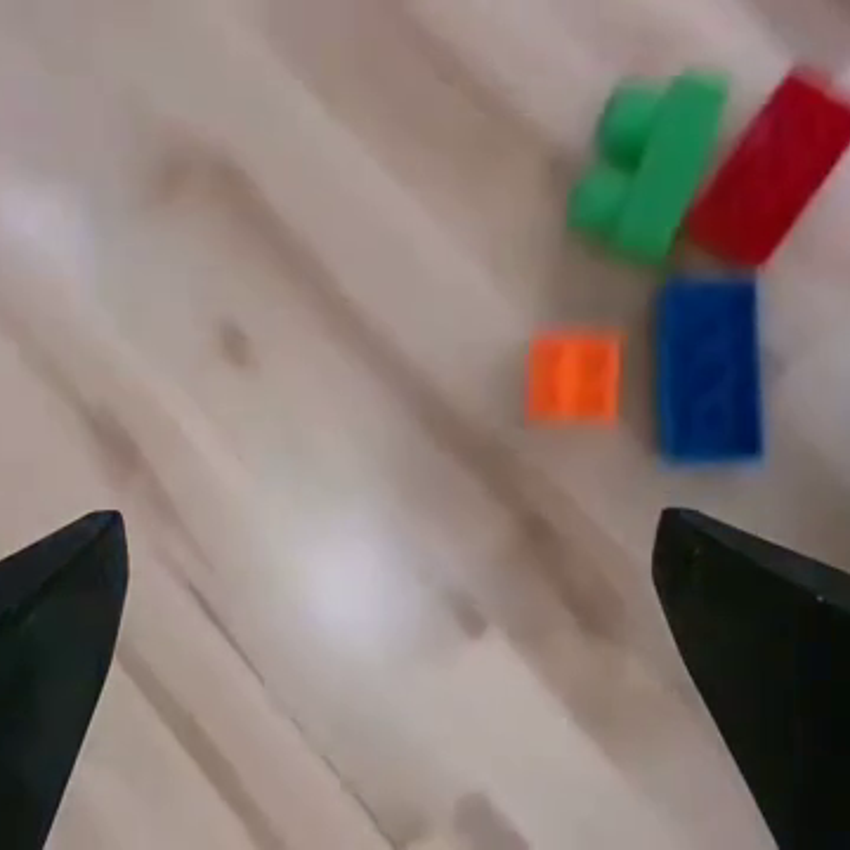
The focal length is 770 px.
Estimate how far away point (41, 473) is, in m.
0.336
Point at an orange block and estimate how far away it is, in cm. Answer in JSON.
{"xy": [572, 357], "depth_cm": 27.6}
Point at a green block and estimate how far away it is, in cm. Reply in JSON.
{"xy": [657, 128], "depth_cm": 26.4}
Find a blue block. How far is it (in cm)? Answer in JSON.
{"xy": [709, 308], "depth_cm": 26.6}
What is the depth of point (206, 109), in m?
0.331
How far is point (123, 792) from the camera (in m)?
0.320
